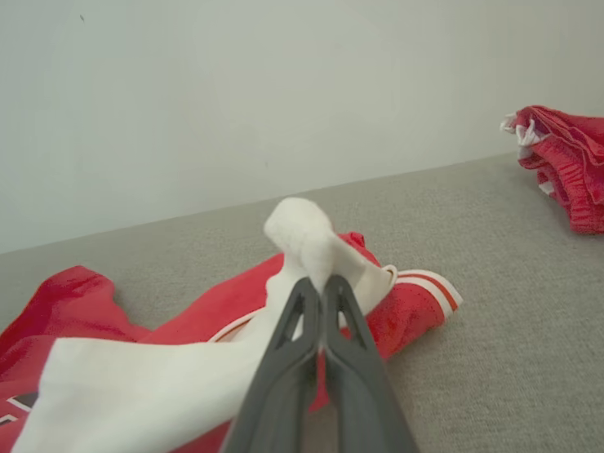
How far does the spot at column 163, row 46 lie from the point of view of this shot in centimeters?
roughly 60.2 centimeters
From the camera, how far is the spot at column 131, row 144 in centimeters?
roughly 66.4 centimeters
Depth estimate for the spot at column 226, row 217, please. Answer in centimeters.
roughly 45.5 centimeters
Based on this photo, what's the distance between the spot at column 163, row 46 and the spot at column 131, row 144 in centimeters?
roughly 15.5 centimeters
